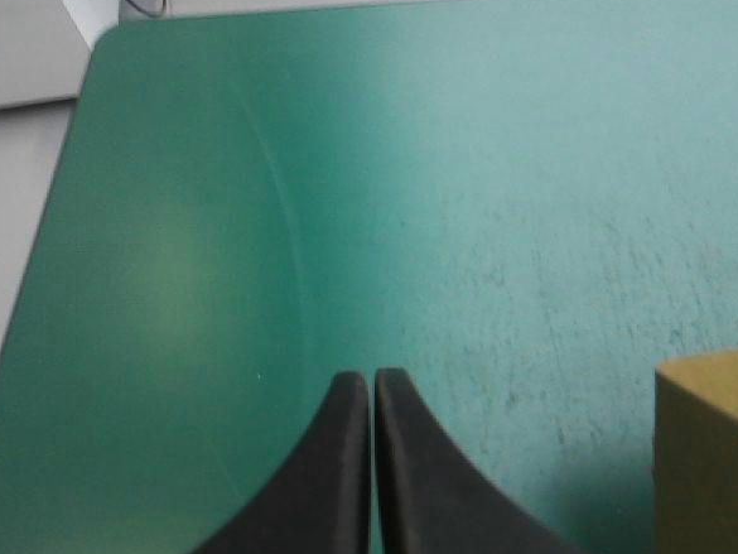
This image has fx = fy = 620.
What is the range offset of the point at <162, 308> behind the point at <651, 466>? Answer: 5.7 cm
Range to the point at <160, 436>? Answer: 36.6 cm
Quick one: depth of the point at <125, 453>? Answer: 36.2 cm
How far apart, point to point, are the point at <22, 370> and the point at <572, 494>? Answer: 33.3 cm
depth of the point at <22, 370> Answer: 39.2 cm
Measure how far the point at <162, 308> and the point at <160, 436> are from each other. Answer: 8.3 cm
